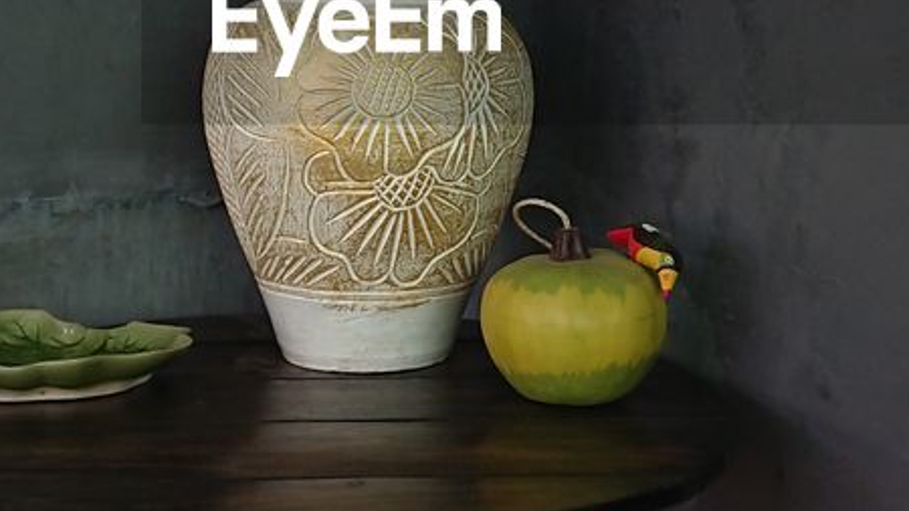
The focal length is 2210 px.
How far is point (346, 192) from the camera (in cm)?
161.5
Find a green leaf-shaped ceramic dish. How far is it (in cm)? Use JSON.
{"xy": [39, 356], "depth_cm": 167.8}
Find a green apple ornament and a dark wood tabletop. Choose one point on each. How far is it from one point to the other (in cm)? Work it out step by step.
Green apple ornament: at (574, 318), depth ≈ 156.6 cm
Dark wood tabletop: at (289, 459), depth ≈ 147.3 cm
Gap in the image plane ≈ 20.8 cm
Depth gap = 156.6 - 147.3 = 9.3 cm
Total distance = √(gap in the image plane² + depth gap²) = √(20.8² + 9.3²) = 22.8 cm
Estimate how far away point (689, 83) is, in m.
1.77
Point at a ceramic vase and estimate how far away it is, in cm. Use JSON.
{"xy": [370, 120], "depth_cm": 160.3}
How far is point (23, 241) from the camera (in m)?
1.85
